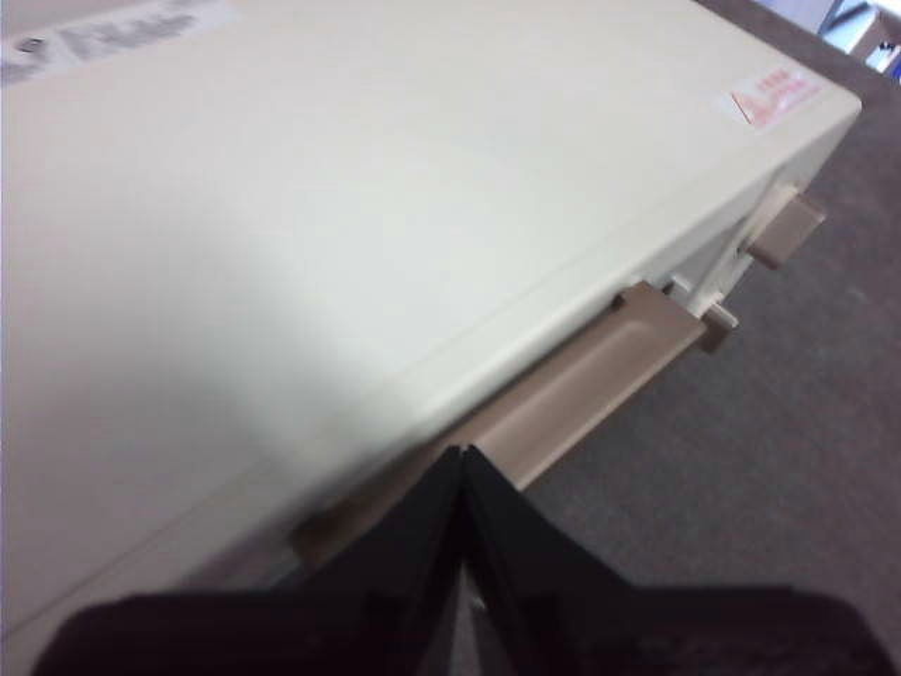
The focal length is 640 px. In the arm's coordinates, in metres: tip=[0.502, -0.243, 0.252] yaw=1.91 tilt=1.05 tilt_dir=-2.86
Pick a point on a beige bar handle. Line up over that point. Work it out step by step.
Beige bar handle: at (565, 409)
Spot straight below the gripper: (457, 536)
Offset right in the picture ≈ 0.031 m
Offset up in the picture ≈ 0.042 m
Picture right, in the arm's axes = (cos(yaw), sin(yaw)) = (cos(1.91), sin(1.91)) = (-0.333, 0.943)
Picture up, in the arm's axes = (-sin(yaw), cos(yaw)) = (-0.943, -0.333)
Move = offset right · picture right + offset up · picture up = 0.031 · (-0.333, 0.943) + 0.042 · (-0.943, -0.333) = (-0.050, 0.015) m
New position = tip + move = (0.502, -0.243) + (-0.050, 0.015) = (0.452, -0.228) m
Length of the move = √((-0.050)² + 0.015²) = 0.052 m
Lined up to begin with (within 0.02 m)? 0.052 ≥ 0.02, so no
